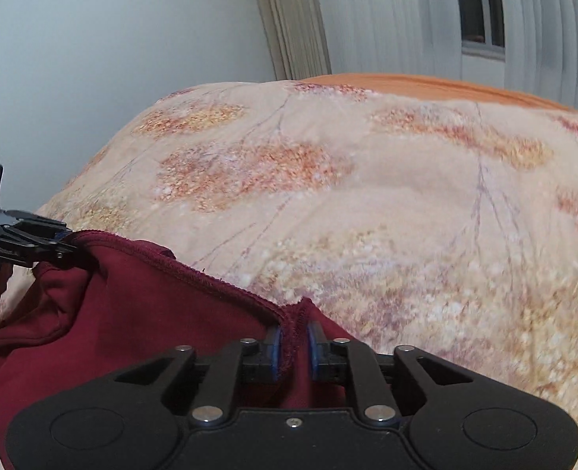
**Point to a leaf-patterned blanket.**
(369, 206)

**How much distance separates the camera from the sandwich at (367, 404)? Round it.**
I can't answer that: there isn't a sandwich in the photo.

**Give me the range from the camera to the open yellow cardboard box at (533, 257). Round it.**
I can't tell, because I don't see any open yellow cardboard box.

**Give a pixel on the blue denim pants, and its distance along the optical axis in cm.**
I don't see any blue denim pants in this image.

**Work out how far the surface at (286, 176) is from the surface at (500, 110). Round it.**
That's roughly 41 centimetres.

